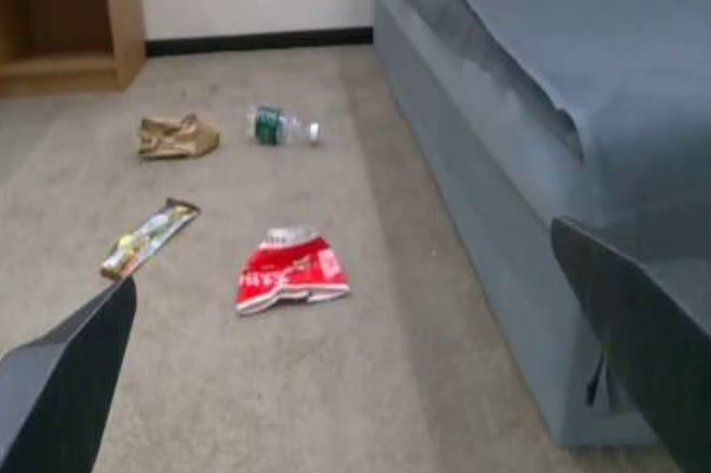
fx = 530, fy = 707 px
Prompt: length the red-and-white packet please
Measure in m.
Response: Roughly 0.148 m.

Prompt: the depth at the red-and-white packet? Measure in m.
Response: It's roughly 0.775 m from the lens.

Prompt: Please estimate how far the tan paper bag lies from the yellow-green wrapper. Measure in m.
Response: About 0.299 m apart.

